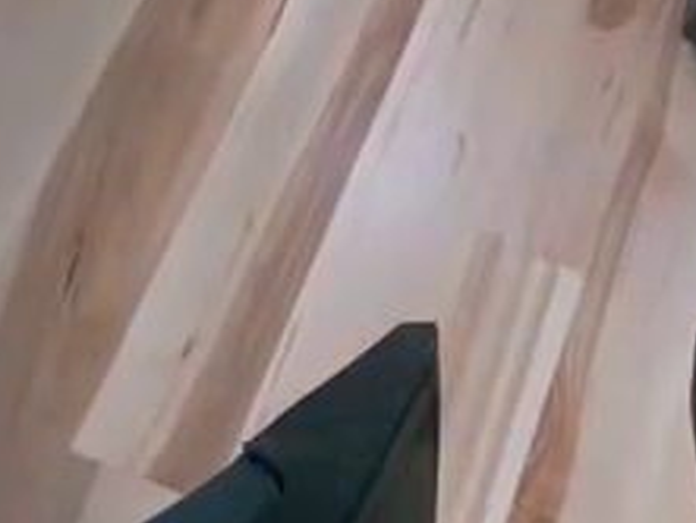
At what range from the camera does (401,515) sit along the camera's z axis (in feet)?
0.269

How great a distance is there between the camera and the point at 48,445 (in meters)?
0.318

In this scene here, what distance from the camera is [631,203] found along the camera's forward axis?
35.6 centimetres

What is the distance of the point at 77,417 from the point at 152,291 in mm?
43

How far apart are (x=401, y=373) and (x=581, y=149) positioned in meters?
0.284

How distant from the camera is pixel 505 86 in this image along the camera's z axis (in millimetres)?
361

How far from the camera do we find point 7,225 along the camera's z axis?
0.332 m

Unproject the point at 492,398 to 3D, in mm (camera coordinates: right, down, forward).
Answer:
(48, 45, 335)

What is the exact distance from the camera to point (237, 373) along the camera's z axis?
1.078ft

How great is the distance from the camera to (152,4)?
1.160 ft

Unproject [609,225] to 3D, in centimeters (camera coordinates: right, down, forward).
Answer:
(9.3, -1.3, 35.3)

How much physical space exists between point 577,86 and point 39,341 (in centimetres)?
20.0

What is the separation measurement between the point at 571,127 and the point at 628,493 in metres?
0.129

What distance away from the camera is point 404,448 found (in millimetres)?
80

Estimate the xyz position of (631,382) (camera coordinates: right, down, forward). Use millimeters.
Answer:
(97, 41, 341)

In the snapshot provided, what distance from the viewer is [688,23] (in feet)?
1.192
